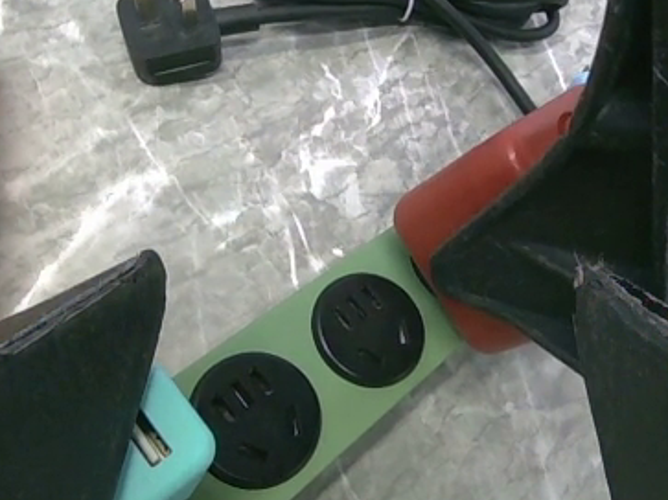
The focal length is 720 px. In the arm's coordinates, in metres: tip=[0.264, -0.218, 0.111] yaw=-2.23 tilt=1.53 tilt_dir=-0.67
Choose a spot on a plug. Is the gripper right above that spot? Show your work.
Plug: at (170, 28)
Spot straight below the gripper: (285, 398)
Offset right in the picture ≈ -0.059 m
Offset up in the picture ≈ 0.139 m
Picture right, in the arm's axes = (cos(yaw), sin(yaw)) = (cos(-2.23), sin(-2.23)) = (-0.612, -0.790)
Picture up, in the arm's axes = (-sin(yaw), cos(yaw)) = (0.790, -0.612)
Move = offset right × picture right + offset up × picture up = -0.059 × (-0.612, -0.790) + 0.139 × (0.790, -0.612) = (0.146, -0.038) m
New position = tip + move = (0.264, -0.218) + (0.146, -0.038) = (0.410, -0.256) m
Distance to move = √(0.146² + (-0.038)²) = 0.151 m
Lined up (within 0.02 m)? 0.151 ≥ 0.02, so no
